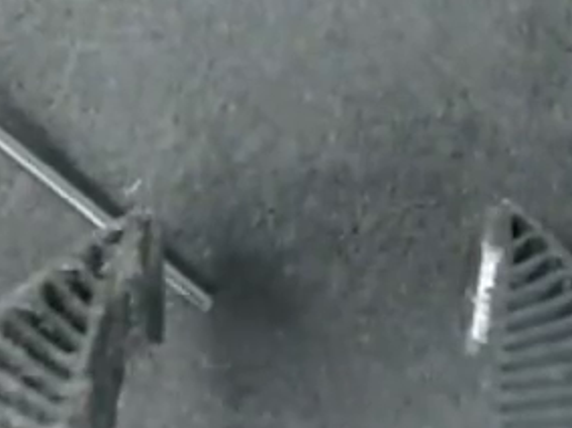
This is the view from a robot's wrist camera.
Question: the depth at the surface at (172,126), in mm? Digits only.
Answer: 133

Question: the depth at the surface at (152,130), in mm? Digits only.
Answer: 134

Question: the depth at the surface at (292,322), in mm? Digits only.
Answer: 135

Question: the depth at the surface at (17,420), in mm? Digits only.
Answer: 89

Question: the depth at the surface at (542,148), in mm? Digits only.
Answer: 132

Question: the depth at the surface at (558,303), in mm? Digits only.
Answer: 108

